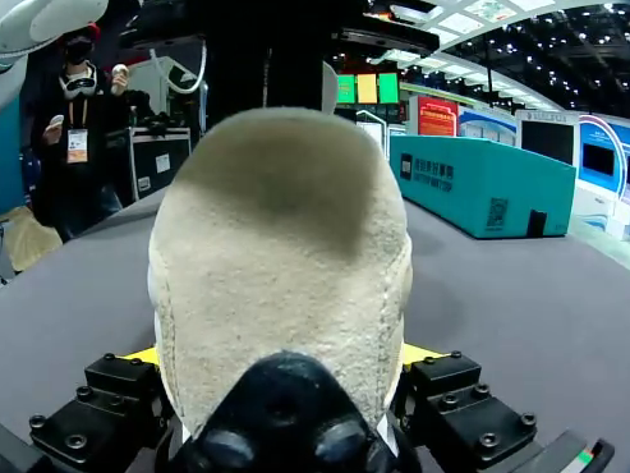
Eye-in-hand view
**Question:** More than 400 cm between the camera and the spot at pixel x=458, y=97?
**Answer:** yes

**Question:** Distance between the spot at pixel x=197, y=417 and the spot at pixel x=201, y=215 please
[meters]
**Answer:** 0.05 m

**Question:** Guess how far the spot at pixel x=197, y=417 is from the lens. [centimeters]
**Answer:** 5 cm

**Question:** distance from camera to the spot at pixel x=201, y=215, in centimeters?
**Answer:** 6 cm

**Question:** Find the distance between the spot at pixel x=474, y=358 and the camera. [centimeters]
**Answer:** 14 cm

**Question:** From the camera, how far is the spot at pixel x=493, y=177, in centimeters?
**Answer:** 31 cm

